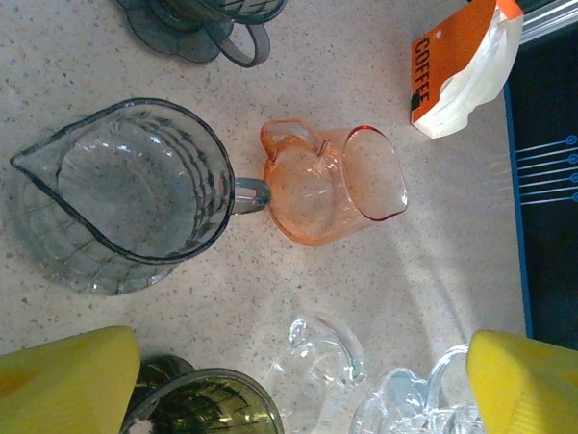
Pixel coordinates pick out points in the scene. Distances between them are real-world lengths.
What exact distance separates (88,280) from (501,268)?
2.096 feet

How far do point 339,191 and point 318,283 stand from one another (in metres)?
0.118

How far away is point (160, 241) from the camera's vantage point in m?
0.253

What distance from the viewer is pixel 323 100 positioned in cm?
38.8

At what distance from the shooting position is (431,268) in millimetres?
485

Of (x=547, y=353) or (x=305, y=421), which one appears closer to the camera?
(x=547, y=353)

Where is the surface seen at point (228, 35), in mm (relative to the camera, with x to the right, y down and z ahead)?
(-49, -147, 301)

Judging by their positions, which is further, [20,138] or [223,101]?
[223,101]

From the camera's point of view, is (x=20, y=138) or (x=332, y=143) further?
(x=332, y=143)

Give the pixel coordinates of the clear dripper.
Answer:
[412,404]

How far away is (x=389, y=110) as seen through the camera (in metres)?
0.465

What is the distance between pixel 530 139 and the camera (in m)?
0.744

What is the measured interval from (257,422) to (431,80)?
0.441 metres

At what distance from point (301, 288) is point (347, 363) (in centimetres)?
9.5

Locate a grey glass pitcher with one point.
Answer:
(123, 192)

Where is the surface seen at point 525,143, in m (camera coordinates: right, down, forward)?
(0.487, -0.150, 0.751)

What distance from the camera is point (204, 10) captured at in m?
0.227

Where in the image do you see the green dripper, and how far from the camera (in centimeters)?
(200, 409), 22.3 centimeters

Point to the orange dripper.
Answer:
(330, 183)

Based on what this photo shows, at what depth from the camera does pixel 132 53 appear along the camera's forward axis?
0.264 meters

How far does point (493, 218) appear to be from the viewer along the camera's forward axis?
2.078 ft
